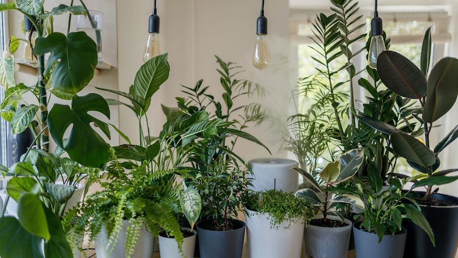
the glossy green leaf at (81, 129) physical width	0.20 m.
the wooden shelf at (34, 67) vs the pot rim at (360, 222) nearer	The pot rim.
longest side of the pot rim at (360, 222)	0.17 m.
